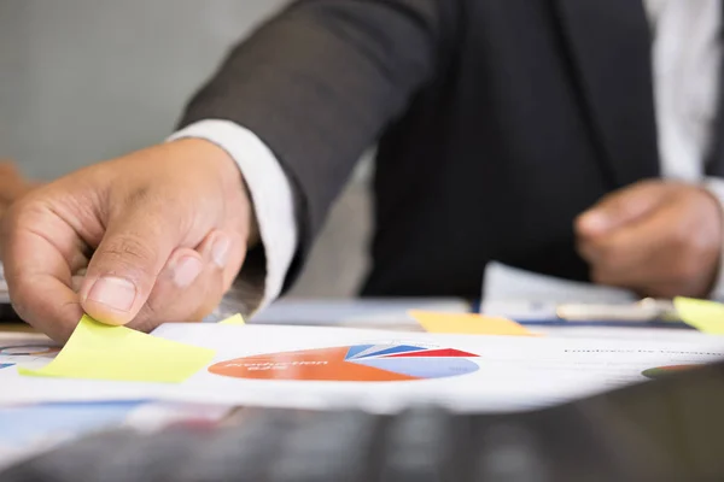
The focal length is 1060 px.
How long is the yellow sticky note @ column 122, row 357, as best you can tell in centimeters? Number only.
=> 7.6
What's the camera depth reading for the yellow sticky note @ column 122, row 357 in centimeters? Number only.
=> 41.5
